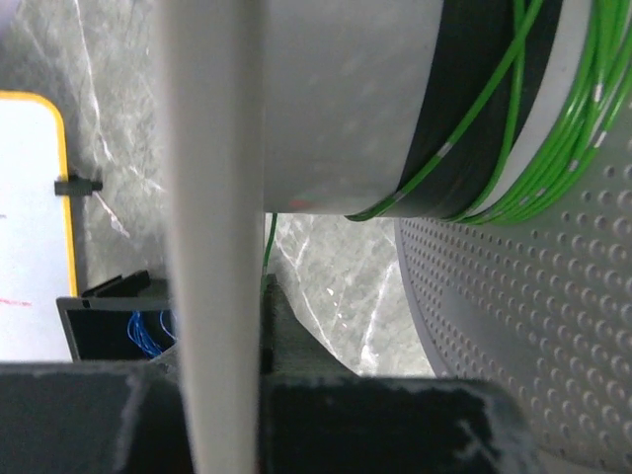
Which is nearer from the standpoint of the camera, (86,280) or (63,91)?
(63,91)

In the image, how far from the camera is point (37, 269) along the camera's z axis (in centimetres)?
37.6

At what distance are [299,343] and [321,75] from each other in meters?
0.053

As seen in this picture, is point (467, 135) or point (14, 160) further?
point (14, 160)

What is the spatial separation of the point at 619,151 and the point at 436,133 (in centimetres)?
3.3

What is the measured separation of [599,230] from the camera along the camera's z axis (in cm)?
8.6

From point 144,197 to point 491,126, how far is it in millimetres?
353

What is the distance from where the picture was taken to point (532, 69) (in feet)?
0.259

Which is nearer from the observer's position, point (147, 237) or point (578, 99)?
point (578, 99)

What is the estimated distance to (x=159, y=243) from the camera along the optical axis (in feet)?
1.273

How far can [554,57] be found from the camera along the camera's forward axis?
7.9cm

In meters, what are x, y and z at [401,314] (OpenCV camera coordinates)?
(0.066, 0.060, 0.339)

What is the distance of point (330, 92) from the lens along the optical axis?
7.2 centimetres

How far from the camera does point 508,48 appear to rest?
76 millimetres

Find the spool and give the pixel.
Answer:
(207, 148)

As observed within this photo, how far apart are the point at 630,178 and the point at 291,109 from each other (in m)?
0.062

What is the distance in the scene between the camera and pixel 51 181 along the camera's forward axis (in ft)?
1.188

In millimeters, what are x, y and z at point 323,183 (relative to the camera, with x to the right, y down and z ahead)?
(1, -10, 83)
